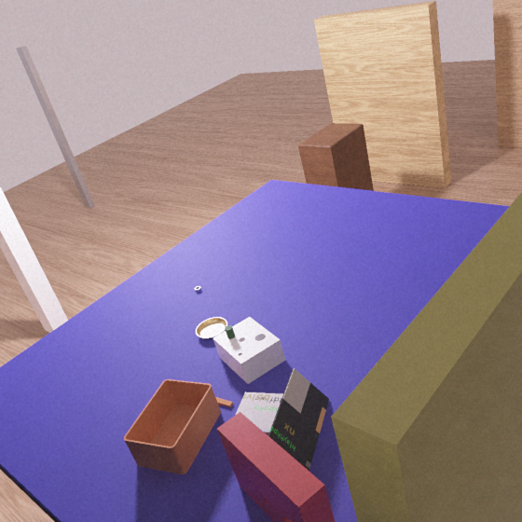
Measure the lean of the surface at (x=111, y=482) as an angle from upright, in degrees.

90

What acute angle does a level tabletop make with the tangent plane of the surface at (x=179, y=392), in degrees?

90

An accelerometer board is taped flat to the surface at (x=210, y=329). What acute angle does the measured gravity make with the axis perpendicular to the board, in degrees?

1

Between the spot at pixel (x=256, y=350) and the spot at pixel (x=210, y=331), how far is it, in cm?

17.4

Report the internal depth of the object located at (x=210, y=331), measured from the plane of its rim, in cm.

0.8

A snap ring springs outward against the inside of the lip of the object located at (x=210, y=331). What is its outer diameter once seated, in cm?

5.9

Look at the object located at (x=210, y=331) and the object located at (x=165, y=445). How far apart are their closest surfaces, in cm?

15.4

